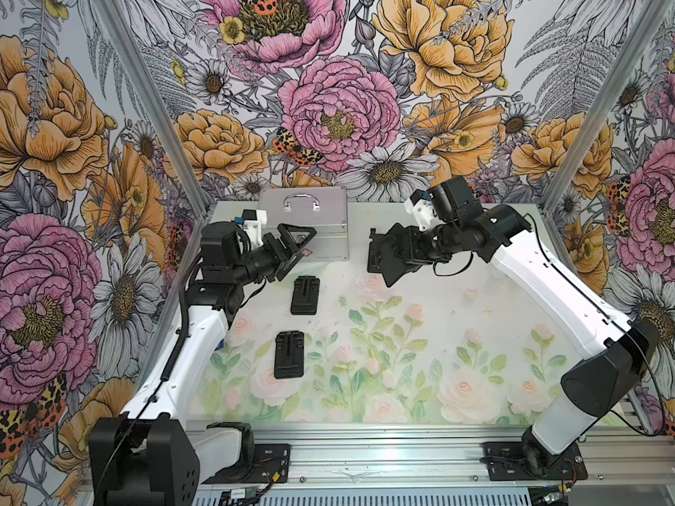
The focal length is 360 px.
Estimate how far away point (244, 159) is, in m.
1.133
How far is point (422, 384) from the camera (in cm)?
86.5
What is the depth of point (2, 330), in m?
0.572
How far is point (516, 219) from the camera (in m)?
0.544
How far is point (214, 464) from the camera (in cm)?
55.9
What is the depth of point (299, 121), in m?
1.031
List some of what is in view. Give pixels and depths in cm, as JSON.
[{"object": "aluminium front rail", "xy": [317, 452], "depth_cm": 113.0}, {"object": "small green circuit board", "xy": [245, 498], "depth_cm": 71.7}]
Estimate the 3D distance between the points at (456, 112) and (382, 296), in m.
0.556
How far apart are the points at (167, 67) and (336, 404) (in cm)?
92.1
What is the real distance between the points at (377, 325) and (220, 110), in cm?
73.0
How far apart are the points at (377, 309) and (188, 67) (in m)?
0.789
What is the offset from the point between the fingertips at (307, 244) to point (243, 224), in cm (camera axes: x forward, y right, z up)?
-5.2, -12.1, 4.1
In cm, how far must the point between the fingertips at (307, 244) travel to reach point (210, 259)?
22.3
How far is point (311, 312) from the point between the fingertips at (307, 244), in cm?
28.2
